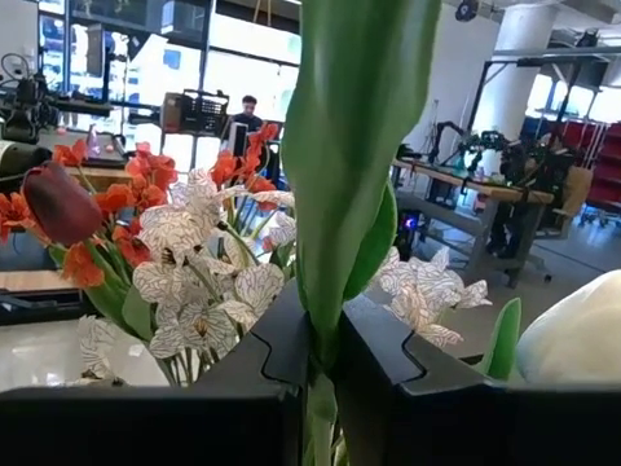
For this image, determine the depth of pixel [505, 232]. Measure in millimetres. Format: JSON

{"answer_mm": 3547}

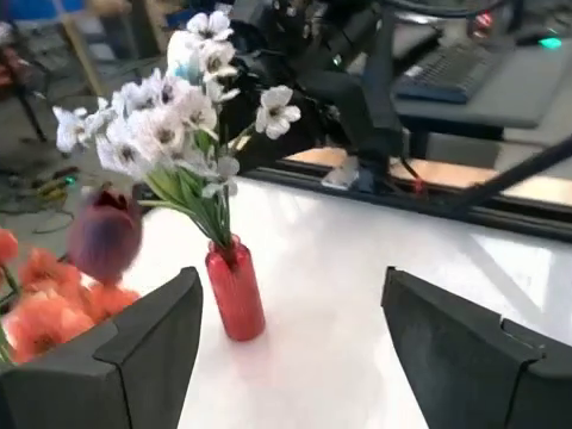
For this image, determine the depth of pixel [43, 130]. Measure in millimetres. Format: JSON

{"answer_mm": 3387}

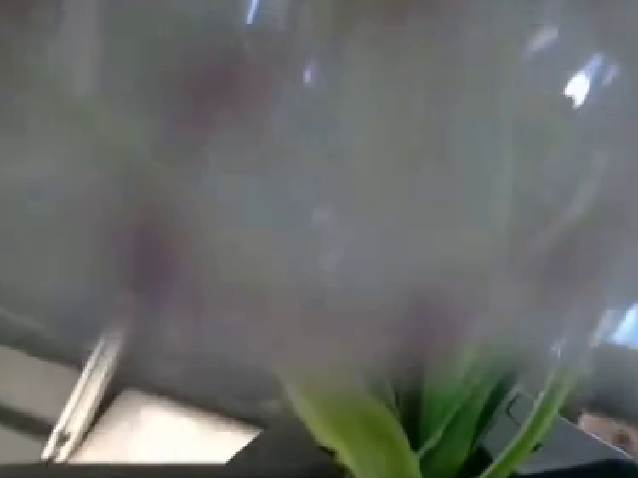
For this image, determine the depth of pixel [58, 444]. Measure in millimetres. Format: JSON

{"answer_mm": 472}

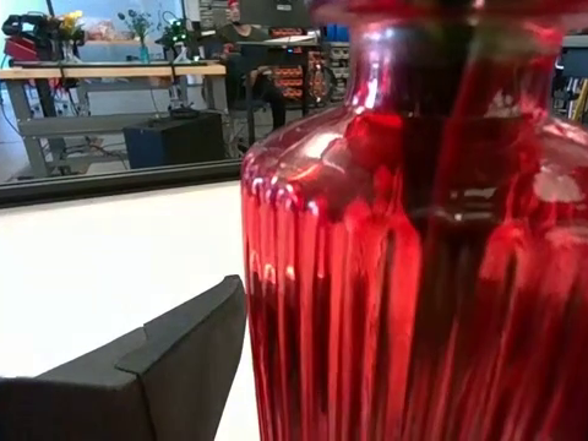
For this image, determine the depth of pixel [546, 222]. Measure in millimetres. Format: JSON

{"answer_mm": 46}

